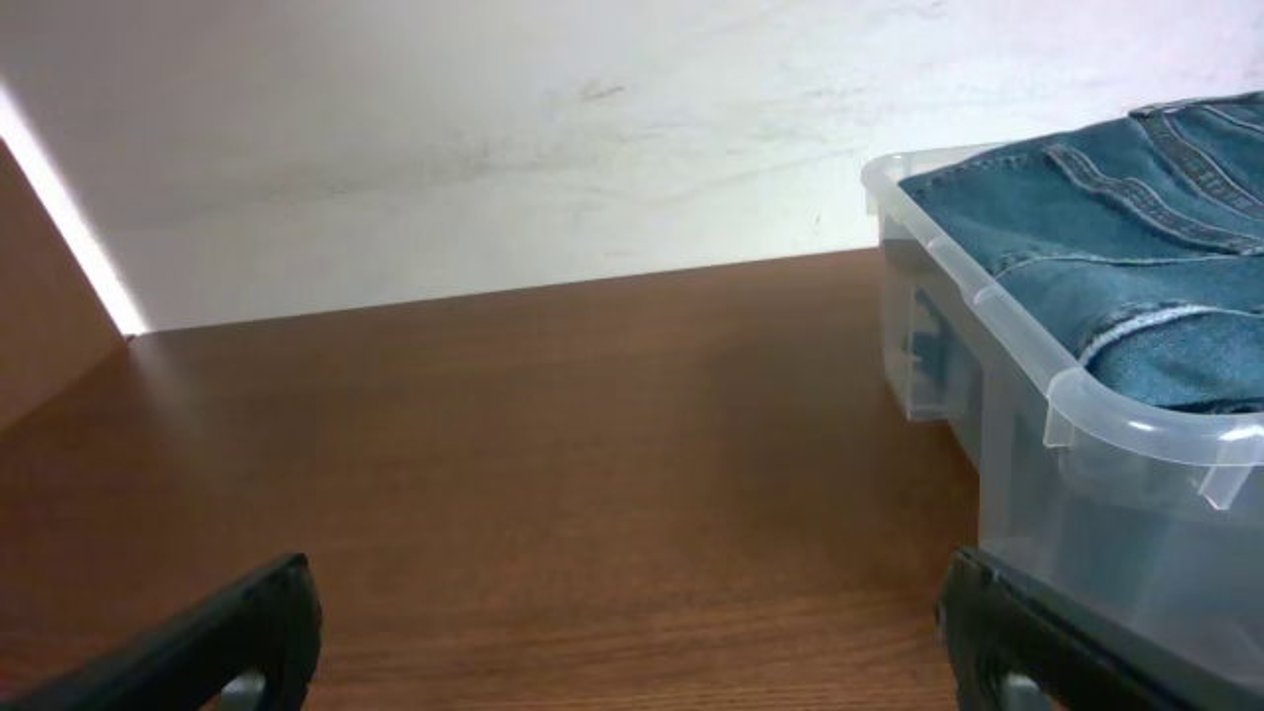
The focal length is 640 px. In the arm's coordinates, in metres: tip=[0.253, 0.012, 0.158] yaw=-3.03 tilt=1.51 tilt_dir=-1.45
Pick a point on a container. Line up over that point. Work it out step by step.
Container: pixel (1120, 482)
Spot straight below the gripper: below the picture
Offset right in the picture ≈ 0.132 m
Offset up in the picture ≈ 0.075 m
Picture right, in the arm's axes = (cos(yaw), sin(yaw)) = (cos(-3.03), sin(-3.03)) = (-0.994, -0.111)
Picture up, in the arm's axes = (-sin(yaw), cos(yaw)) = (0.111, -0.994)
Move = offset right × picture right + offset up × picture up = 0.132 × (-0.994, -0.111) + 0.075 × (0.111, -0.994) = (-0.123, -0.089) m
Target = tip + move = (0.253, 0.012) + (-0.123, -0.089) = (0.130, -0.077) m
Distance to move = √((-0.123)² + (-0.089)²) = 0.152 m
Lined up already (within 0.02 m)? 0.152 ≥ 0.02, so no
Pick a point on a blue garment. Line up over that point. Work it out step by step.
Blue garment: pixel (1103, 214)
Spot straight below the gripper: below the picture
Offset right in the picture ≈ 0.206 m
Offset up in the picture ≈ 0.212 m
Picture right, in the arm's axes = (cos(yaw), sin(yaw)) = (cos(-3.03), sin(-3.03)) = (-0.994, -0.111)
Picture up, in the arm's axes = (-sin(yaw), cos(yaw)) = (0.111, -0.994)
Move = offset right × picture right + offset up × picture up = 0.206 × (-0.994, -0.111) + 0.212 × (0.111, -0.994) = (-0.181, -0.234) m
Target = tip + move = (0.253, 0.012) + (-0.181, -0.234) = (0.072, -0.222) m
Distance to move = √((-0.181)² + (-0.234)²) = 0.296 m
Lined up already (within 0.02 m)? 0.296 ≥ 0.02, so no
